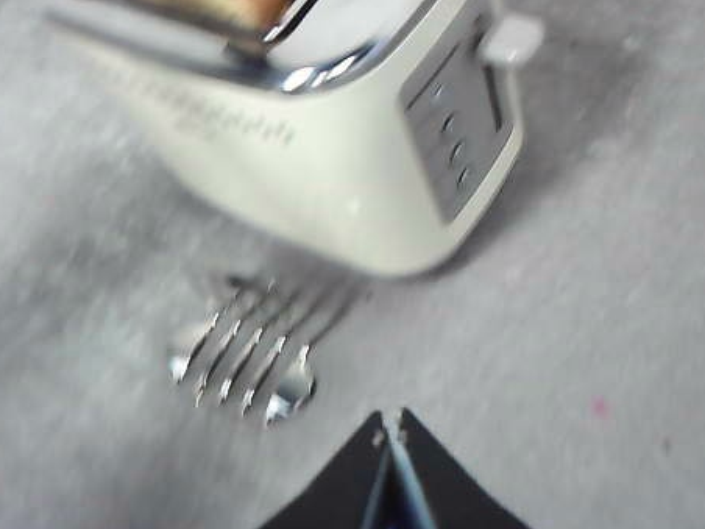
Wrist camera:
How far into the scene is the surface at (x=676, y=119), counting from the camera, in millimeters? 441
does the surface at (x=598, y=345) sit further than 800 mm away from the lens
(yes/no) No.
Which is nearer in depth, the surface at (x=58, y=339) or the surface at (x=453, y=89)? surface at (x=453, y=89)
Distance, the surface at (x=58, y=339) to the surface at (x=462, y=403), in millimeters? 296
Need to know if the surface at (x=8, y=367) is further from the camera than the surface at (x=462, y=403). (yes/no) Yes.
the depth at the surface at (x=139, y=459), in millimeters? 437
